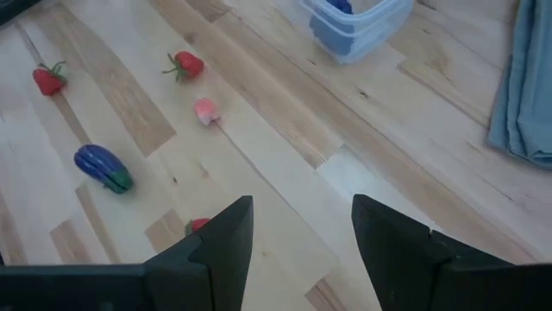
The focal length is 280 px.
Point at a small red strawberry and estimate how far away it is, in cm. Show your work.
Position in the image: (50, 81)
Edge pixels: (48, 68), (51, 94)
Span in the image = sqrt((51 - 48)^2 + (94 - 68)^2) = 26 px
True span: about 3.4 cm
Distance = focal length * true span / span in the image = 280 * 3.4 / 26 = 36.6 cm
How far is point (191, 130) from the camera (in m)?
0.333
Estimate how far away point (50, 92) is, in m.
0.380
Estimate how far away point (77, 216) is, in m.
0.311
